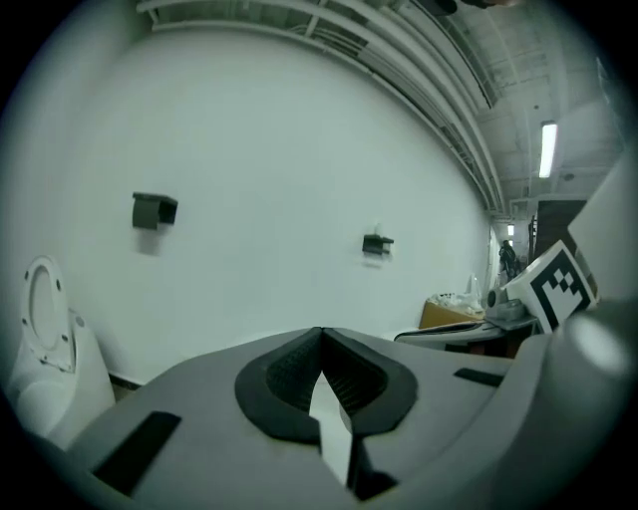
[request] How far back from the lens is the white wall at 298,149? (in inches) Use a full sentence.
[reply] Relative to the camera, the white wall at 298,149 sits at a depth of 26 inches.
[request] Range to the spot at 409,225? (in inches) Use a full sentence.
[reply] In this image, the depth of the spot at 409,225 is roughly 40 inches.
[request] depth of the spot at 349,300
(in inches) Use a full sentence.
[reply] Relative to the camera, the spot at 349,300 sits at a depth of 33 inches.
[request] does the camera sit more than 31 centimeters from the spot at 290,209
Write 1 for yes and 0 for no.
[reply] 1
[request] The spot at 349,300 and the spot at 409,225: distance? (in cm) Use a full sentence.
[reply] distance from the spot at 349,300 to the spot at 409,225 is roughly 72 centimeters
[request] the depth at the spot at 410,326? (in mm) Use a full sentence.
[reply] The distance between the lens and the spot at 410,326 is 1128 millimeters.
